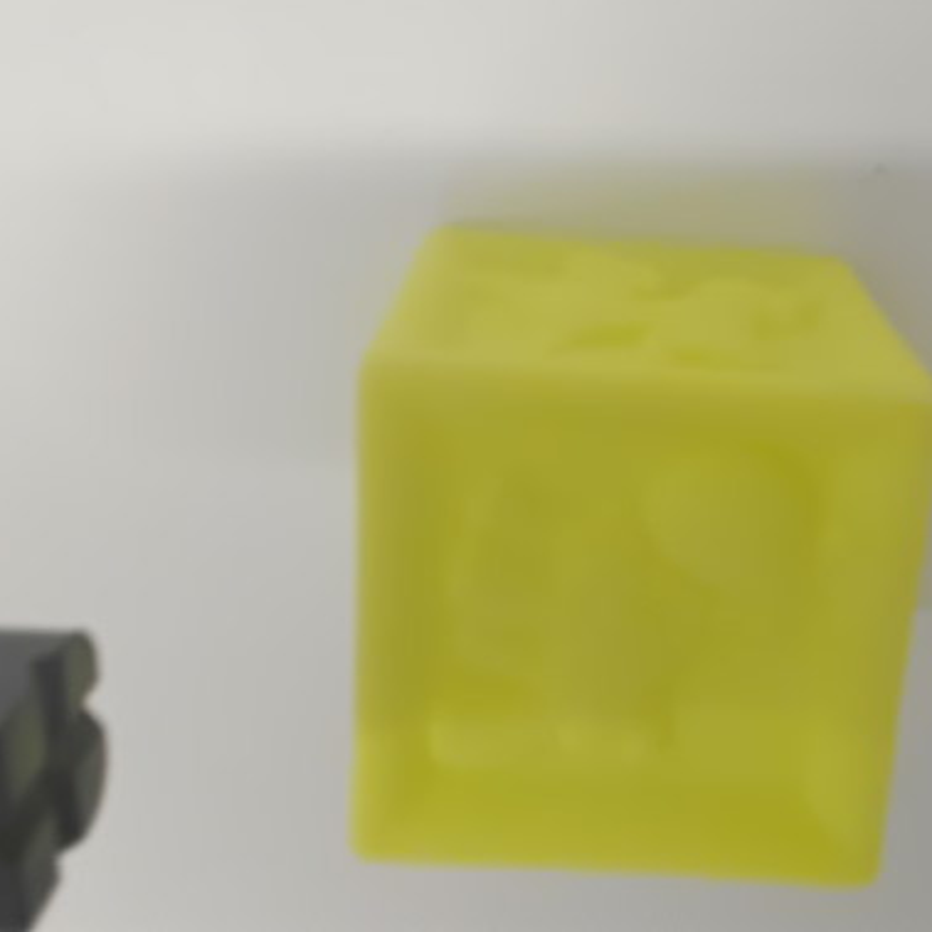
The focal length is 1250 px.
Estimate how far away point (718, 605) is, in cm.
12.3
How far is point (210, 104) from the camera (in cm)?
15.9
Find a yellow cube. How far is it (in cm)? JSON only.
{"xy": [649, 457], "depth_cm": 11.9}
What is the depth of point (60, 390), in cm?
16.9
